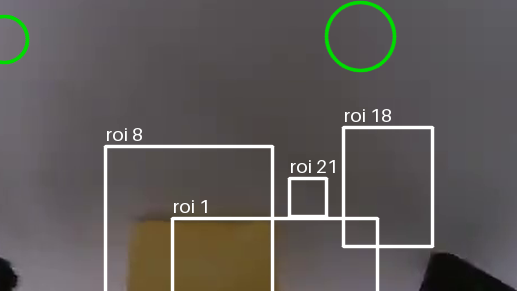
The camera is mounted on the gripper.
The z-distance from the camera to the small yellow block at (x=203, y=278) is 94 millimeters.
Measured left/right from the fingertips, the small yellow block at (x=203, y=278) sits 4 millimeters to the left.
